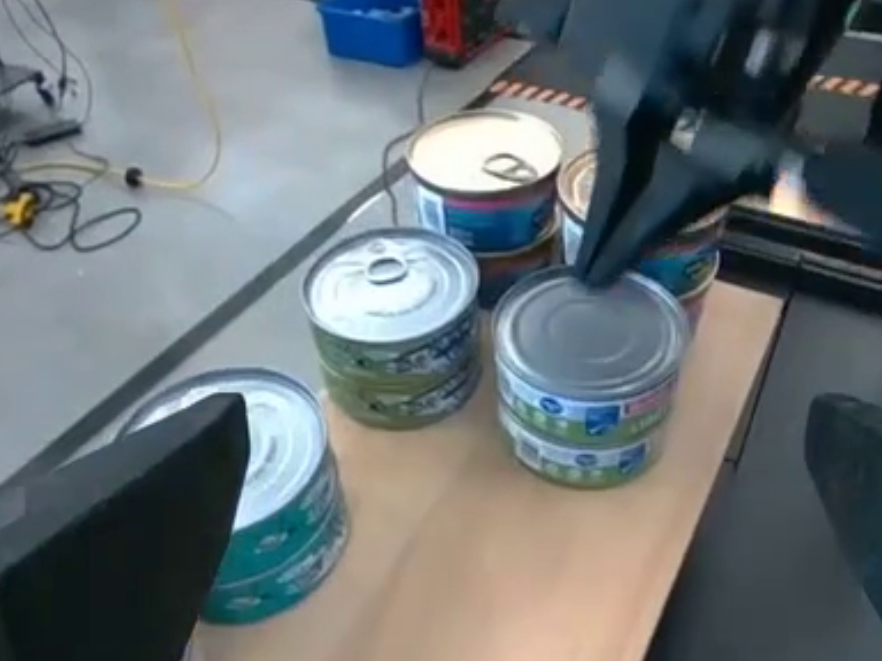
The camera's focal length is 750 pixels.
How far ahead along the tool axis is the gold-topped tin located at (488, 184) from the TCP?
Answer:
about 27.7 cm
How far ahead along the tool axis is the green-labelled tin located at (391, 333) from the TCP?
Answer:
about 20.6 cm
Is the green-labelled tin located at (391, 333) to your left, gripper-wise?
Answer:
yep
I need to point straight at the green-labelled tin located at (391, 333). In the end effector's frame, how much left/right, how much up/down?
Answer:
left 4.3 cm, then down 7.3 cm
